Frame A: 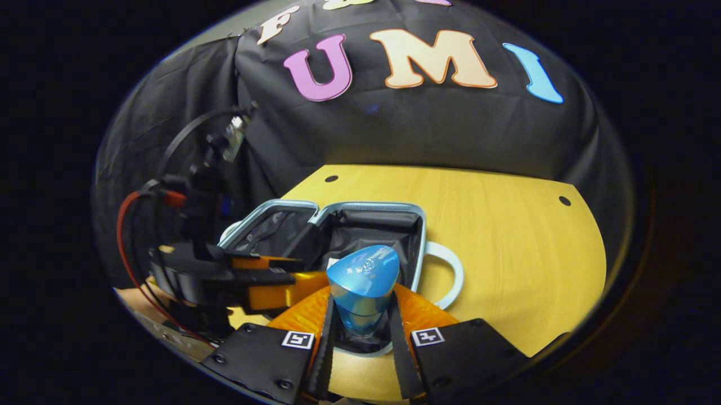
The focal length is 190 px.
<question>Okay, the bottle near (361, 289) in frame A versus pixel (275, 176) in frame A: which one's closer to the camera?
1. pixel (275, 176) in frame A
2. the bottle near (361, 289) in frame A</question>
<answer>2</answer>
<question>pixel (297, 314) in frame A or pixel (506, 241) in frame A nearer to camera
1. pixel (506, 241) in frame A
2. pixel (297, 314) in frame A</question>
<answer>2</answer>
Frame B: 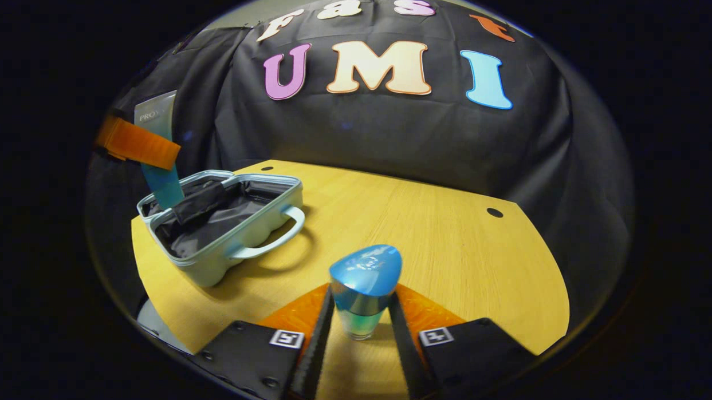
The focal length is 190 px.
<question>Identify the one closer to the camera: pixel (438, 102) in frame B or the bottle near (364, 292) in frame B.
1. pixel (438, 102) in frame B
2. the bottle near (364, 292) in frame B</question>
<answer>2</answer>
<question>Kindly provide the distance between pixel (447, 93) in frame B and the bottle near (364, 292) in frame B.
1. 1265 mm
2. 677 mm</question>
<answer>2</answer>
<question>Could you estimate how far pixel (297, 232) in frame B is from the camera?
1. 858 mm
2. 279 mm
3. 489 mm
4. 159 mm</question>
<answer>2</answer>
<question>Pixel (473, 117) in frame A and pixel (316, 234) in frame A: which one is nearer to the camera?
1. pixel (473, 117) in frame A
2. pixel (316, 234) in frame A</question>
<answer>2</answer>
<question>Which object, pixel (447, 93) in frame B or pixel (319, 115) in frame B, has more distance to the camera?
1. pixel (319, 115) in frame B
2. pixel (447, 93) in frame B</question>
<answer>1</answer>
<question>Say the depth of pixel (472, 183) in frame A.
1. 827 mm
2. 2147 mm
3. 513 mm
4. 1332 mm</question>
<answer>3</answer>
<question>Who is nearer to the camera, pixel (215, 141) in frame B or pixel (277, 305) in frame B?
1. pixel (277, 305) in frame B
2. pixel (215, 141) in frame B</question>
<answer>1</answer>
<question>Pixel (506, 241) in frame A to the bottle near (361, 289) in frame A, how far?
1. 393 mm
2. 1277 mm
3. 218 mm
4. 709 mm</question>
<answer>1</answer>
